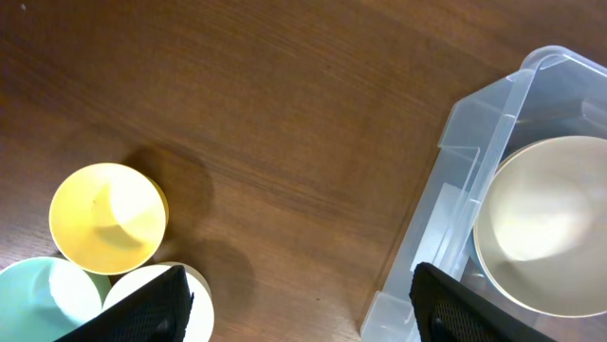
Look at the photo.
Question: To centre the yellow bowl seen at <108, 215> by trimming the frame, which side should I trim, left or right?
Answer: right

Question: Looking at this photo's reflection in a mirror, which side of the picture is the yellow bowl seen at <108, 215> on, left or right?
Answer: right

